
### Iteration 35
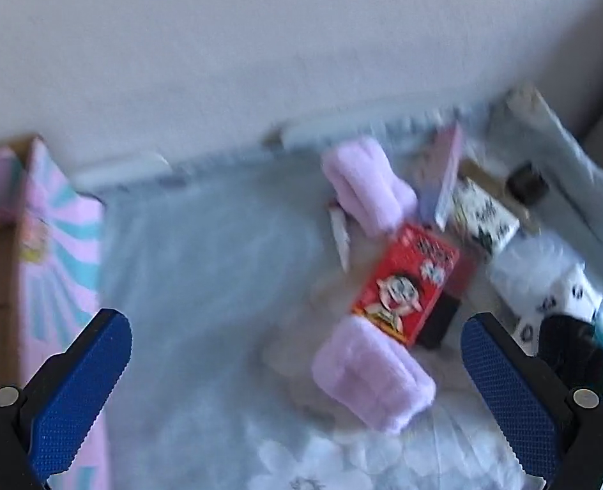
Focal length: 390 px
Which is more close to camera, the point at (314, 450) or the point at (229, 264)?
point at (314, 450)

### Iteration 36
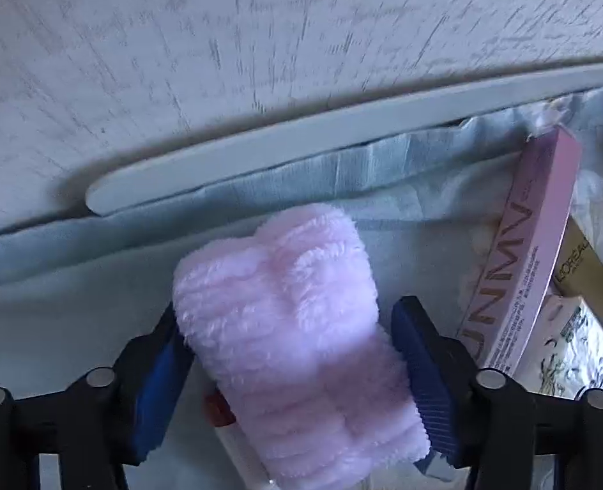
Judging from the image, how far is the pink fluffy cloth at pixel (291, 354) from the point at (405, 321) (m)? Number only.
0.033
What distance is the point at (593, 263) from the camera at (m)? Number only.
0.144
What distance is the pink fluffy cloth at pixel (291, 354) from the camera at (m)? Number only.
0.094

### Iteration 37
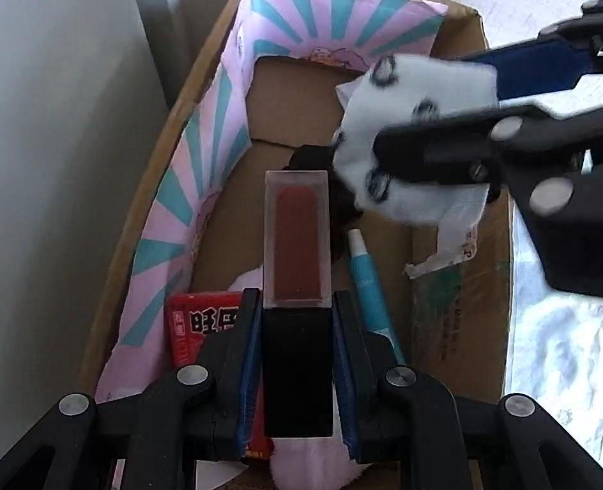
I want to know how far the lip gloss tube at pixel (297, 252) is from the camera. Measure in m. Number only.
0.116
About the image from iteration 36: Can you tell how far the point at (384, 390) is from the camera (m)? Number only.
0.097

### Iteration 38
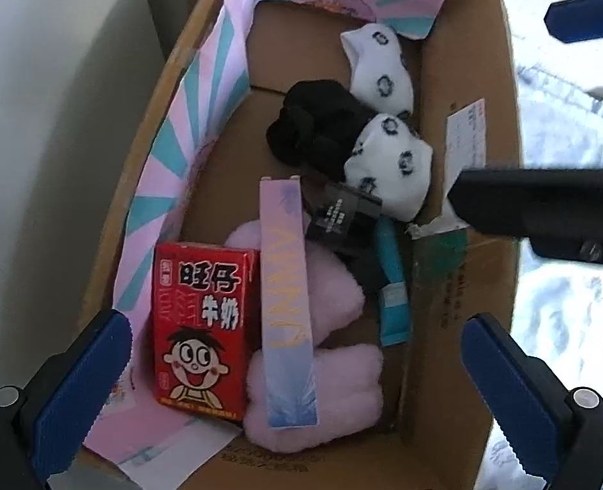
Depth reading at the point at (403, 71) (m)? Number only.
0.258
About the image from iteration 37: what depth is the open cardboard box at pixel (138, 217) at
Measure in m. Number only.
0.173
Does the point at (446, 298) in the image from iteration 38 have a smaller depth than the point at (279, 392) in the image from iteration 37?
Nope.

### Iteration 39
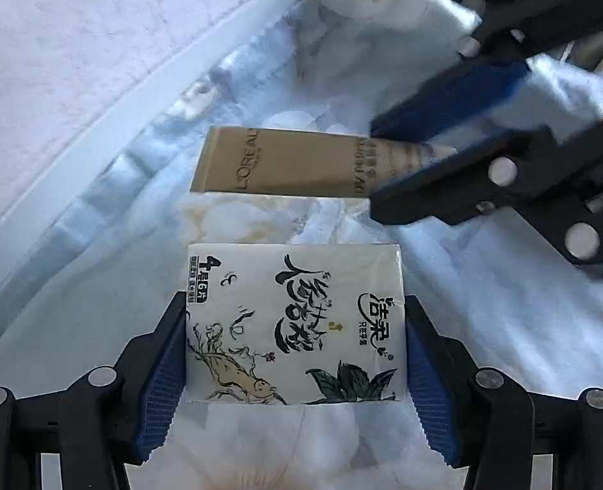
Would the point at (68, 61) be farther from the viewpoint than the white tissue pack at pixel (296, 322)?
Yep.
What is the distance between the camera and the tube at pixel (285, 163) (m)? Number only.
0.127
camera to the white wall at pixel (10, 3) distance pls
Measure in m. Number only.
0.109
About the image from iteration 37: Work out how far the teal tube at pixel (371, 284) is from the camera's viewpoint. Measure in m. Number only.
0.248
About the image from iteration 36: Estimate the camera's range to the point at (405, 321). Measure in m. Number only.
0.103
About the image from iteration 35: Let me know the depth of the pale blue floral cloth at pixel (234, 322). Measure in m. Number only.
0.298
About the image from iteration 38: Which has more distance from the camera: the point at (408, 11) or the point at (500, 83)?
point at (408, 11)
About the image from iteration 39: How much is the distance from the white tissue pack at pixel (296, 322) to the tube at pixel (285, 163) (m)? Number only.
0.053
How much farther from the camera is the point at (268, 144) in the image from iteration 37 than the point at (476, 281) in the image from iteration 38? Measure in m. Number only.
0.102
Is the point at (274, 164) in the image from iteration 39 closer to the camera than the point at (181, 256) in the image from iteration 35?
Yep.
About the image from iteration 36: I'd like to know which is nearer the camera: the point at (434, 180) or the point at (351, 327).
point at (351, 327)
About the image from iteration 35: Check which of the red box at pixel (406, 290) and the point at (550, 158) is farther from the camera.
point at (550, 158)
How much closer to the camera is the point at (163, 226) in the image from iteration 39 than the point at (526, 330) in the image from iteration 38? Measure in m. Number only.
0.082
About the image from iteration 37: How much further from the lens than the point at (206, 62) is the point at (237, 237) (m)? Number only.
0.048
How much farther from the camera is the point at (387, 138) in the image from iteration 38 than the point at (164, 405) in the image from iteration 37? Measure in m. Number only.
0.150
